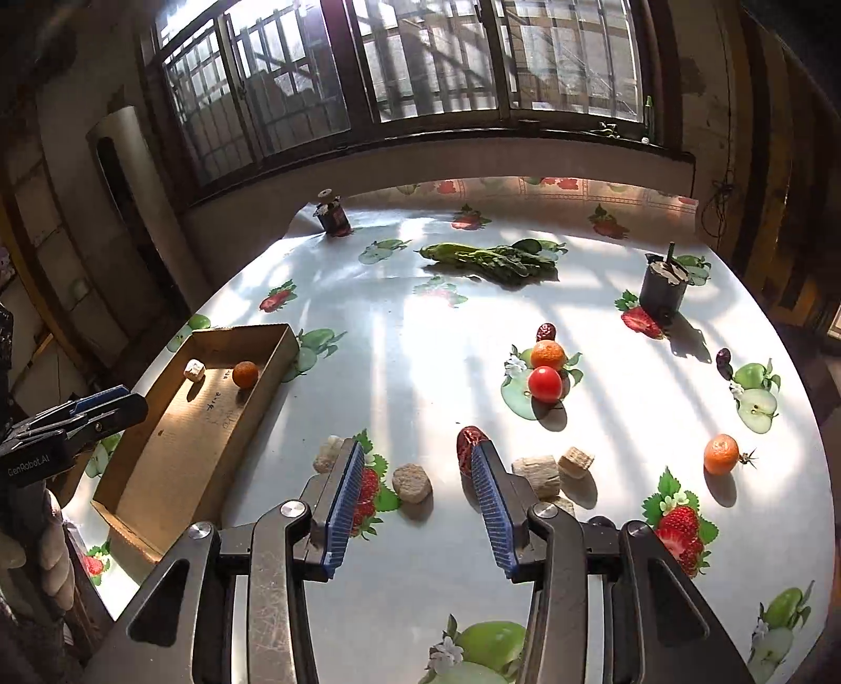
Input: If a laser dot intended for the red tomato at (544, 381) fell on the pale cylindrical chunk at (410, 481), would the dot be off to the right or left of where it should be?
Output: left
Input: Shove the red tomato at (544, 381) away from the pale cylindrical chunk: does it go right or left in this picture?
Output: right
